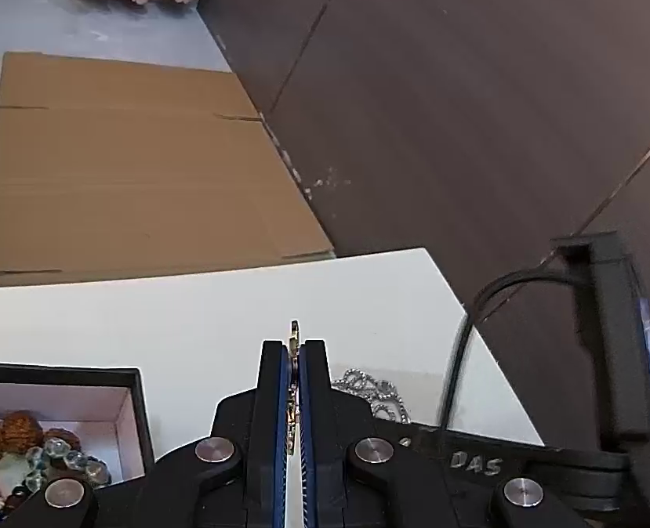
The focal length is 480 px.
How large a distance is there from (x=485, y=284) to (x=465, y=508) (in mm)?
724

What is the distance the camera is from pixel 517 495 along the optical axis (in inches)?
2.66

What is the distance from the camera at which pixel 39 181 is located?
0.78m

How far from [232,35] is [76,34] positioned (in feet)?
1.55

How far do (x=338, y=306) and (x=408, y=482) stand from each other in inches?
9.84

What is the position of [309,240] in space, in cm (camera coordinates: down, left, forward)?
(-4.9, 3.3, 102.5)

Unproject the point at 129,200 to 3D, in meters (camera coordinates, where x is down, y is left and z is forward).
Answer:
(-0.119, 0.372, 0.864)

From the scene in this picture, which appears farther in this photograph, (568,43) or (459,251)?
(459,251)

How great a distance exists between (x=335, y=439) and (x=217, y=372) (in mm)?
175

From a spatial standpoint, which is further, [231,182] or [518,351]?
[231,182]

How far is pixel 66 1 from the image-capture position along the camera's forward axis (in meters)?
1.19

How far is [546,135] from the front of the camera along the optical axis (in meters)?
0.65

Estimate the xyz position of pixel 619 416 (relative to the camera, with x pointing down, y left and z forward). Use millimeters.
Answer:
(55, -104, 141)

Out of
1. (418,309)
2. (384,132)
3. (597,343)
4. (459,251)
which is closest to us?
(597,343)

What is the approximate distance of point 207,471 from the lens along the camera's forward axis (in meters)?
0.07

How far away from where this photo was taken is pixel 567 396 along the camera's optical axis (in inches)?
25.32

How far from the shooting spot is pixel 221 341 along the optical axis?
263mm

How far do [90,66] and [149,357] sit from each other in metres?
1.11

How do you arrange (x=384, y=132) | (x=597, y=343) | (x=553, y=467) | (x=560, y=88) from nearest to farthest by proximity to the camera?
(x=553, y=467), (x=597, y=343), (x=560, y=88), (x=384, y=132)

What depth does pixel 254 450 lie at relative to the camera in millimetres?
82

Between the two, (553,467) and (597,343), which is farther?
(597,343)

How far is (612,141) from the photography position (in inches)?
22.18

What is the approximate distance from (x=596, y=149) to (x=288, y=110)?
29.68 inches
